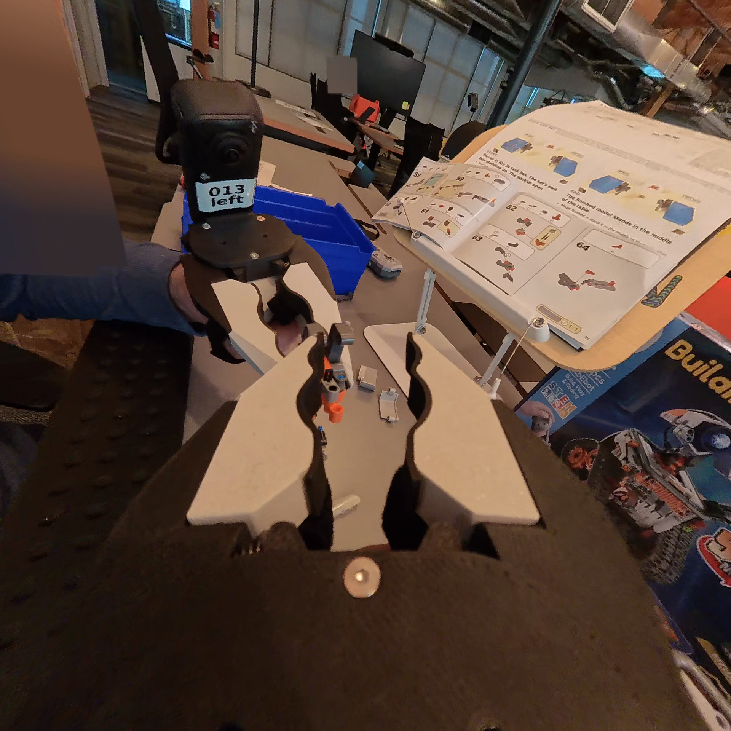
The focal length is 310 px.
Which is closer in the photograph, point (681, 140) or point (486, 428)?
point (486, 428)

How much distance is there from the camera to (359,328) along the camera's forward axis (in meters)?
0.525

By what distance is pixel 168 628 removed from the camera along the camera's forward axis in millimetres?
44

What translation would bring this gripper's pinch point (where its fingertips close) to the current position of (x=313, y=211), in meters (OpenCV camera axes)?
(-0.110, -0.305, 0.487)

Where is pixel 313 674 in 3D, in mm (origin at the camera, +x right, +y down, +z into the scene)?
(-7, 40, 40)

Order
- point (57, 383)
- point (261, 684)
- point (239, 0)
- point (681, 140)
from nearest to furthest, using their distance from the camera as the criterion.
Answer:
point (261, 684), point (681, 140), point (57, 383), point (239, 0)

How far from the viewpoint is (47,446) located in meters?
0.242

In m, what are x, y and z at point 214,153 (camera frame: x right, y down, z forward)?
(-0.087, -0.122, 0.176)

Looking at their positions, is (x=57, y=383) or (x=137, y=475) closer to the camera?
(x=137, y=475)

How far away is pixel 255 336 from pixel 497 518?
0.539 feet

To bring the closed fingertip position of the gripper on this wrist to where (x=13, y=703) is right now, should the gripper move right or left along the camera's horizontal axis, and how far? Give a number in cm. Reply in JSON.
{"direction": "left", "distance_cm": 17.9}

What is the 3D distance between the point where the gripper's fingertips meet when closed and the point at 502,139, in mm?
448

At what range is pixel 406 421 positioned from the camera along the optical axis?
0.402 meters

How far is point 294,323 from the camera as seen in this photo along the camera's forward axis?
0.242m

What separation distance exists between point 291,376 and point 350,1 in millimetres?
7691

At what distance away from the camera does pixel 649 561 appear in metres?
0.297

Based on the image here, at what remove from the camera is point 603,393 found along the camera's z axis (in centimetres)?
35.0

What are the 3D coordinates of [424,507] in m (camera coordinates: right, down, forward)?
(0.014, 0.034, 0.073)

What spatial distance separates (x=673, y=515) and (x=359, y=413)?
321mm

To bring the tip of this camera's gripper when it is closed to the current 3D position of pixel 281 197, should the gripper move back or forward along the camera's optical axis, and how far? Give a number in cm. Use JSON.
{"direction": "forward", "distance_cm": 45.4}

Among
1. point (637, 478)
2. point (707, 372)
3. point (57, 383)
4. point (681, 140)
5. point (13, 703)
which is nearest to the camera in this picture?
point (13, 703)

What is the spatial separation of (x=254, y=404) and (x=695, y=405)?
384 millimetres

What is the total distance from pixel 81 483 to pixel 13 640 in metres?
0.090

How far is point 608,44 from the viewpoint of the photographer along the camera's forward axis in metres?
4.124

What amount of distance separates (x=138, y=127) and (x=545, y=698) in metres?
5.071

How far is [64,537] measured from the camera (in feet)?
0.677
